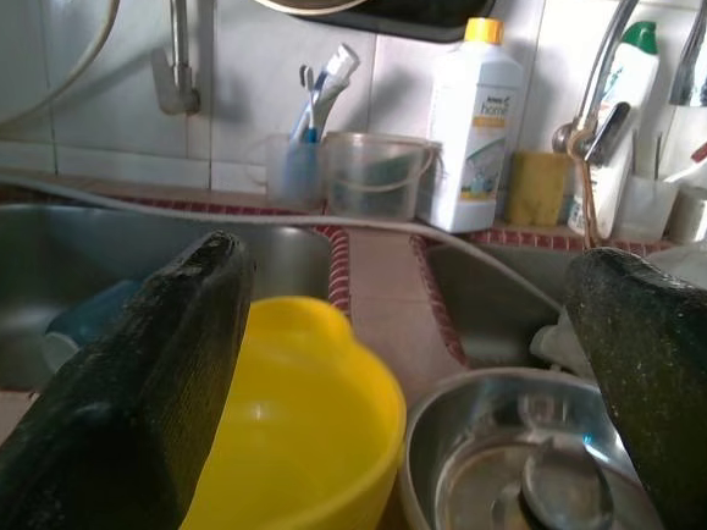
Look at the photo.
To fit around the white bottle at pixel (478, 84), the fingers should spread 84 mm.
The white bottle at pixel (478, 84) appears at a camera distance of 493 mm.
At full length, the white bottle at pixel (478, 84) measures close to 221 mm.
